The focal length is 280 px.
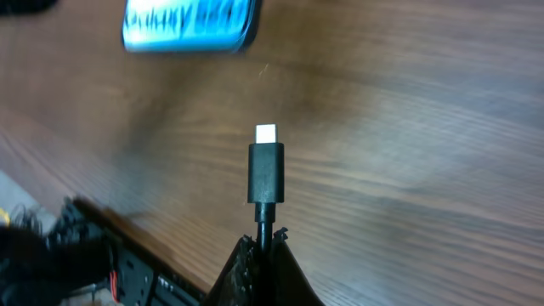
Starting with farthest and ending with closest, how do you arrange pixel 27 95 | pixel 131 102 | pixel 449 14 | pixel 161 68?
pixel 27 95 > pixel 131 102 > pixel 161 68 > pixel 449 14

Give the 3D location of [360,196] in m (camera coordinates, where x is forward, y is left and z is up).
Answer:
(0.265, -0.088, -0.043)

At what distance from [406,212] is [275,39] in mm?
233

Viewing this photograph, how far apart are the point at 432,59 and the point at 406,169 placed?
0.101 meters

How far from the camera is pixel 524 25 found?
8.62 inches

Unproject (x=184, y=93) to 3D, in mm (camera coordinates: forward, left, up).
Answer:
(385, 118, 81)

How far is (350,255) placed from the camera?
264mm

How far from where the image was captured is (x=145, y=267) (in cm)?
35.6

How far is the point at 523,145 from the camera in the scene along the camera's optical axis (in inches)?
8.38

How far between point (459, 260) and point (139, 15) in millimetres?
283

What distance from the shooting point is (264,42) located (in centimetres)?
33.1

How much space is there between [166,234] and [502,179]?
1.242 feet

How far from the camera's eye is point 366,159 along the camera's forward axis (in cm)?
26.5

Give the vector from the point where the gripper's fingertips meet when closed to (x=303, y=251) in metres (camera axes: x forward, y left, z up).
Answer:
(0.191, -0.035, -0.068)

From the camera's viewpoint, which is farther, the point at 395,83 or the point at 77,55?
the point at 77,55

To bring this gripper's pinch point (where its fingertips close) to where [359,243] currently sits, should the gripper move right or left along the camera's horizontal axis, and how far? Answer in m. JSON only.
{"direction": "right", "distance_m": 0.085}

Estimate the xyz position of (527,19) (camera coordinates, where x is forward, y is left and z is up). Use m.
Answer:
(0.218, -0.205, 0.105)

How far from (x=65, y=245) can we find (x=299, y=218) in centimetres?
29.5

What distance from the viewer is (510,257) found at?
0.211 m

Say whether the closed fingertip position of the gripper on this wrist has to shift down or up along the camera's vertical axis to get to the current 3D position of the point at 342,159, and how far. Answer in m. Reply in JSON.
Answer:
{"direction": "up", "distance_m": 0.027}

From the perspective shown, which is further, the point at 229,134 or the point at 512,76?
the point at 229,134

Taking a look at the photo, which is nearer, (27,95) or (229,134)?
(229,134)

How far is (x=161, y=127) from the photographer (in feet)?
1.319

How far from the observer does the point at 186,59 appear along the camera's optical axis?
1.280 ft

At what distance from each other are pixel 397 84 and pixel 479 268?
168 millimetres

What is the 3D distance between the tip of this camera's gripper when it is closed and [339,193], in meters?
0.193

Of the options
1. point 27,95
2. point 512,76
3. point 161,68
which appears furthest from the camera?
point 27,95
